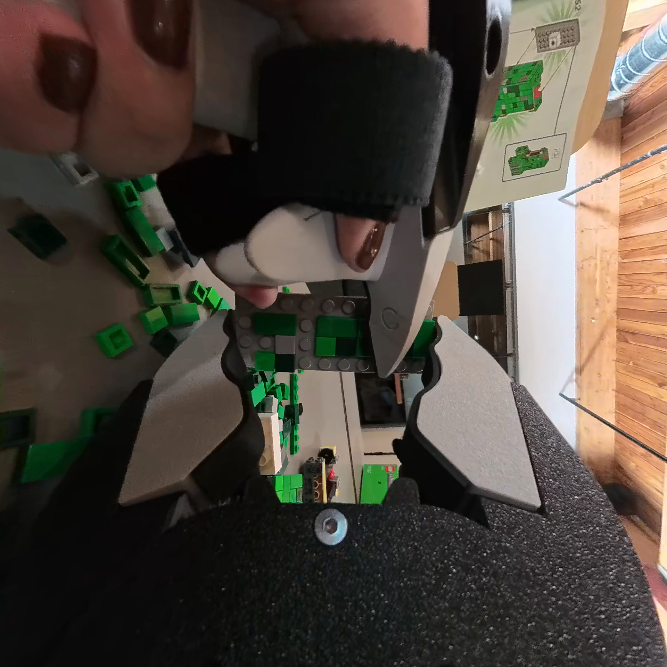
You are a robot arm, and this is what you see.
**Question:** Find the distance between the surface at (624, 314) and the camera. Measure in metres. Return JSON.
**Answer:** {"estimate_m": 3.114}

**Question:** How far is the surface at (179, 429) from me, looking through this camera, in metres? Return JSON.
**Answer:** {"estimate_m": 0.070}

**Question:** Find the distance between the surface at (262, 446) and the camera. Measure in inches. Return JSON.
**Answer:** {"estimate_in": 3.1}

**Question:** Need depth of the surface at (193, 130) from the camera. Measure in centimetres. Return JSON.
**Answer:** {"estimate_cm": 6.5}

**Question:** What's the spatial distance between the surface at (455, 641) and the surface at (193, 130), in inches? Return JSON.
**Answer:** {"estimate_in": 4.1}

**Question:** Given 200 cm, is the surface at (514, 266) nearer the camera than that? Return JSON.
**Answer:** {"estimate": false}

